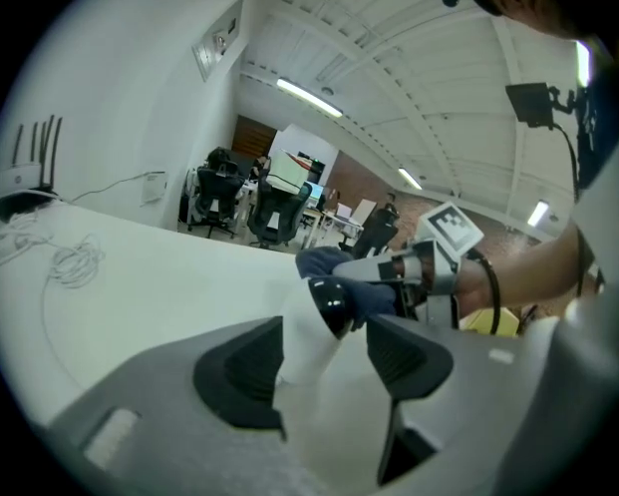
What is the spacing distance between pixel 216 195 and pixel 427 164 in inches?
170.04

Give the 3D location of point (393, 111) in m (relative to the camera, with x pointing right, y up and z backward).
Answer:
(1.372, 2.309, -1.754)

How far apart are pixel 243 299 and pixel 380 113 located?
3.337 m

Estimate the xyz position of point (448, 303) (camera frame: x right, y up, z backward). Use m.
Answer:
(0.152, -0.064, -0.123)

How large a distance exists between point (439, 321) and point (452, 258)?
0.231 feet

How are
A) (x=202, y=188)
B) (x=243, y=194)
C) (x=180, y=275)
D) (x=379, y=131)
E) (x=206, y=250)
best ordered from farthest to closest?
(x=379, y=131)
(x=243, y=194)
(x=202, y=188)
(x=206, y=250)
(x=180, y=275)

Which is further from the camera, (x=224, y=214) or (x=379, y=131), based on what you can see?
(x=379, y=131)

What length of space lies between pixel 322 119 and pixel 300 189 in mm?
2664

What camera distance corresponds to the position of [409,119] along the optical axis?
4.988 ft

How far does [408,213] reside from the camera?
4337mm

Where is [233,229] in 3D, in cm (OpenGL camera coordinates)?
(-116.0, 28.4, -217.4)

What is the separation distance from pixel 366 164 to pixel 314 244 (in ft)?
9.783

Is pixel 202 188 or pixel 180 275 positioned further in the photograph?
pixel 202 188

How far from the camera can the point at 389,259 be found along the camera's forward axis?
0.514ft

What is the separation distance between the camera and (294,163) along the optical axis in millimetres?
1137

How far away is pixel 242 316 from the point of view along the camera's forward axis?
0.622ft

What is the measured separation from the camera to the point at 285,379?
122 millimetres

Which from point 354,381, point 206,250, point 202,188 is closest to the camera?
point 354,381

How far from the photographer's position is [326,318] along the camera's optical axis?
0.108m

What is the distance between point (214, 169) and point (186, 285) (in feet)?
5.119

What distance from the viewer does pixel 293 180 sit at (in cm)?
118.5

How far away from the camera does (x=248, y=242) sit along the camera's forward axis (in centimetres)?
176.8

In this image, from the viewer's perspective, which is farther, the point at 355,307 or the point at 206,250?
the point at 206,250
